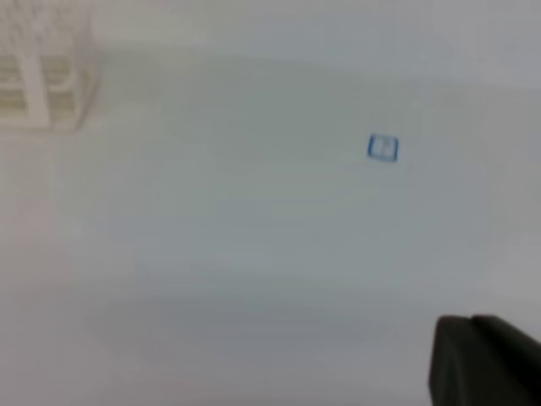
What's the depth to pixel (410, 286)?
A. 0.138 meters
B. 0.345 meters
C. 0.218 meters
B
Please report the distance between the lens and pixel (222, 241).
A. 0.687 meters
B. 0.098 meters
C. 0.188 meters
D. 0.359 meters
D
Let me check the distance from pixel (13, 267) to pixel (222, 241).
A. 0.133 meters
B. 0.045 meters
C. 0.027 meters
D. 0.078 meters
A
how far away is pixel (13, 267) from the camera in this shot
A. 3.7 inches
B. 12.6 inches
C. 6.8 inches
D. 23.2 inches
B
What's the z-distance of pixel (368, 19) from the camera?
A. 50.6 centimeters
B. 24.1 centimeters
A
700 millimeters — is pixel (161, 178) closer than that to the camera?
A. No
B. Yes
B
